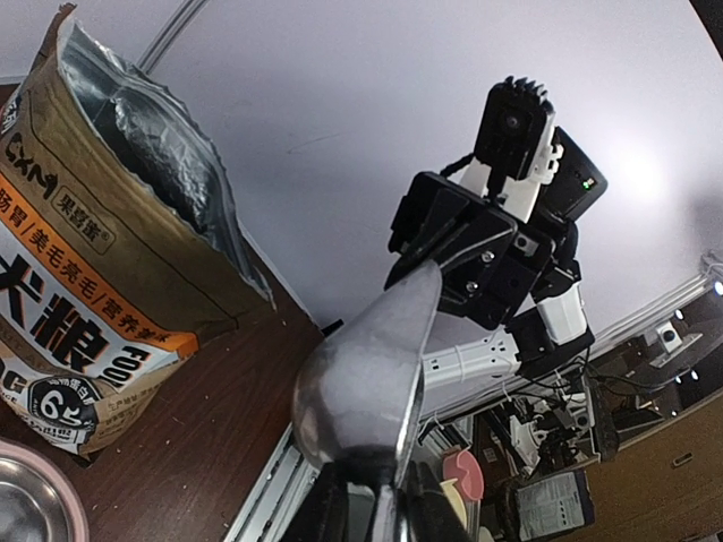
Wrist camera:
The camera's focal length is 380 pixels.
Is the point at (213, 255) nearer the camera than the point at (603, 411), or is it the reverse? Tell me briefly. I'd say the point at (213, 255).
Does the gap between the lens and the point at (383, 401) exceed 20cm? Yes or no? No.
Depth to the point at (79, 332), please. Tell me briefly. Looks like 17.1cm.
